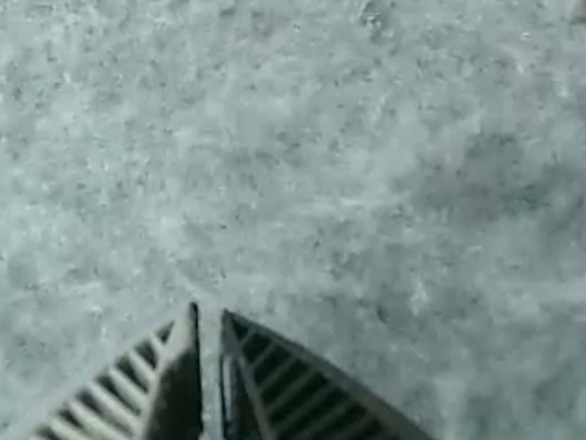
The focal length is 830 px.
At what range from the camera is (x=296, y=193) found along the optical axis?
19.0cm

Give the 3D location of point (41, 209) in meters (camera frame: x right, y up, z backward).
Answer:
(-0.059, 0.002, -0.196)

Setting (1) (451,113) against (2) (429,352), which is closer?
(2) (429,352)

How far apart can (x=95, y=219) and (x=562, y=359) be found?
0.107 m

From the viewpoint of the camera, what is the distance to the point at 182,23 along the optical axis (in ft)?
0.705

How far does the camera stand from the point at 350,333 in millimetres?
176

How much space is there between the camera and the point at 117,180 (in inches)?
7.76

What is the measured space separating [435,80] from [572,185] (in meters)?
0.041

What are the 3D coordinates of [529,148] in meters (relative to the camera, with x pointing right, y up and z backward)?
(0.054, 0.016, -0.189)

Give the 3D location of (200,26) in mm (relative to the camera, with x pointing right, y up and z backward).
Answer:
(-24, 50, -214)

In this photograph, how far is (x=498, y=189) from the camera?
0.186 m

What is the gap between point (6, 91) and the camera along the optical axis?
0.212m

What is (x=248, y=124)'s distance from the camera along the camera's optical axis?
0.200 m

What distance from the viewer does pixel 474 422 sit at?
166 mm

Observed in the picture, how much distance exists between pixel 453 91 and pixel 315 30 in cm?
3.9

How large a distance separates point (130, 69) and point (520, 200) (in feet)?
0.331

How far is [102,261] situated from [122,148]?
0.029 m

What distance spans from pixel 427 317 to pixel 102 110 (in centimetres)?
9.4

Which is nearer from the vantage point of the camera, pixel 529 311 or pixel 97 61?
pixel 529 311

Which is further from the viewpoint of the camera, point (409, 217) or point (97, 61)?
point (97, 61)

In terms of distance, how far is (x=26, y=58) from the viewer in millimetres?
215
